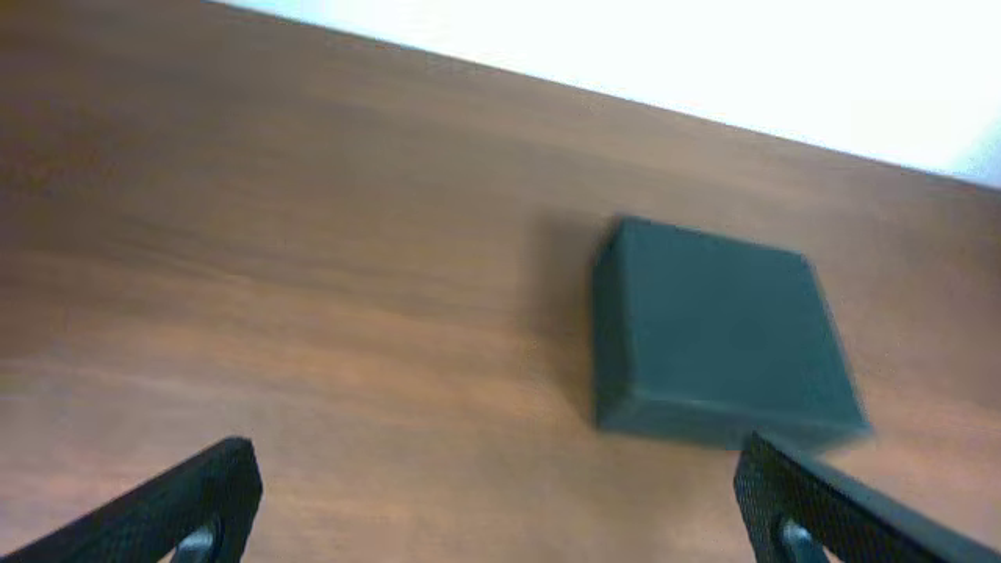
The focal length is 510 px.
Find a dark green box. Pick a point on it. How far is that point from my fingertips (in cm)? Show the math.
Where the fingertips would meet: pixel (496, 462), depth ~ 9.5 cm
Dark green box: pixel (721, 366), depth ~ 39.8 cm
Ahead = object depth - fingertip depth = 39.8 - 9.5 = 30.3 cm
Right of the fingertips ~ 17.4 cm
Down from the fingertips ~ 3.3 cm
Distance = sqrt(ahead**2 + right**2 + down**2) = sqrt(30.3**2 + 17.4**2 + 3.3**2) = 35.1 cm
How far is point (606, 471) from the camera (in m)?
0.42
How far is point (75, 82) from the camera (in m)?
0.53
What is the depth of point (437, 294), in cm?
48.1
